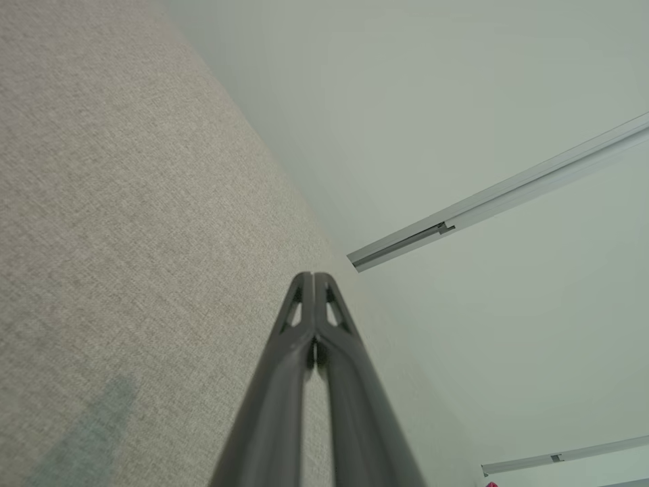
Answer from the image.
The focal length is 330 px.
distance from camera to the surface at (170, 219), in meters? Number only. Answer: 0.190
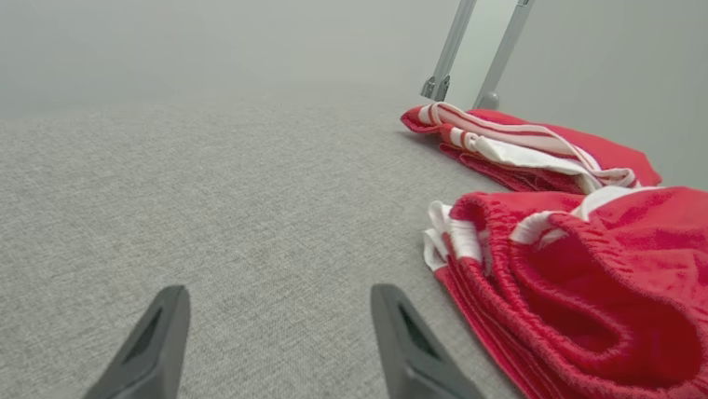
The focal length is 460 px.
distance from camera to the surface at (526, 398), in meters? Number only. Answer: 0.171
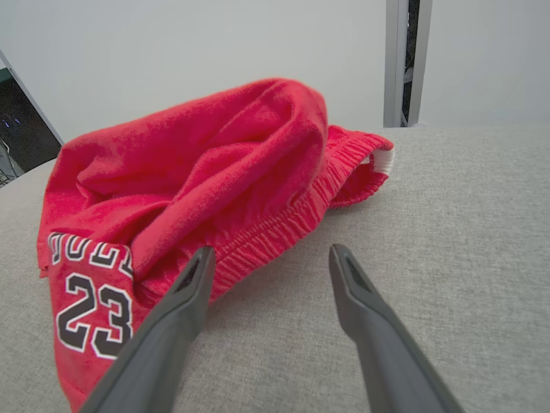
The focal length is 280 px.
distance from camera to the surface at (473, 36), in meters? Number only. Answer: 0.464
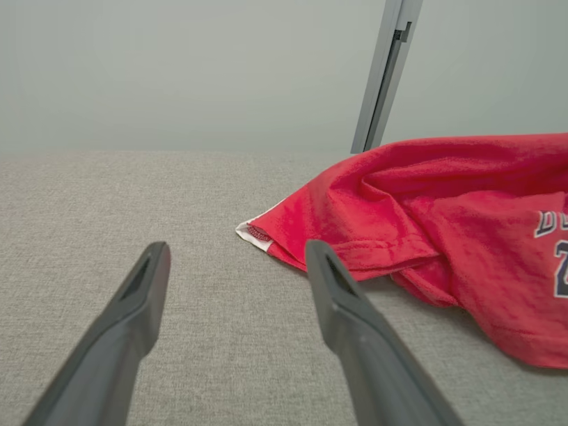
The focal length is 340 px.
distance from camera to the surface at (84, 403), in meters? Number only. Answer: 0.055
